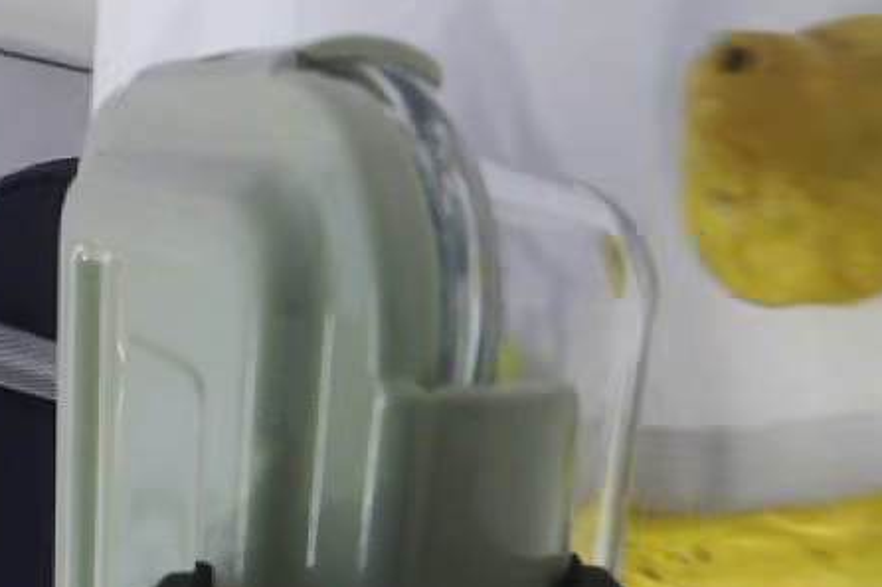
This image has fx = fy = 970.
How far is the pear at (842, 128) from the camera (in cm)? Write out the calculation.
True span ≈ 6.5 cm
Edges: (839, 21), (848, 303)
Span in pixels = √((848 − 839)² + (303 − 21)²) = 282 px
Depth = focal length × true span / span in pixels = 970 × 6.5 / 282 = 22.4 cm
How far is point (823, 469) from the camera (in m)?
0.278
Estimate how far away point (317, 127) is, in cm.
10.0
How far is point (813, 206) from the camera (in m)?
0.223
